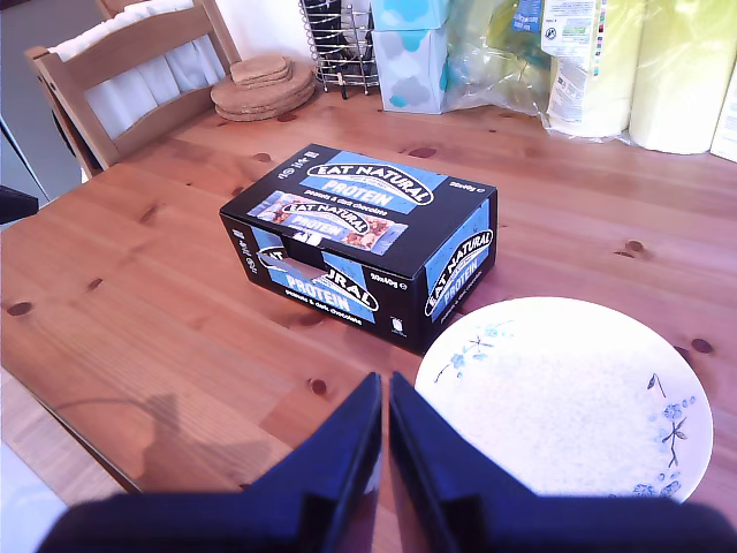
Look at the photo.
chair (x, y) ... [128, 63]
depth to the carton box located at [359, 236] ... 44.2 cm
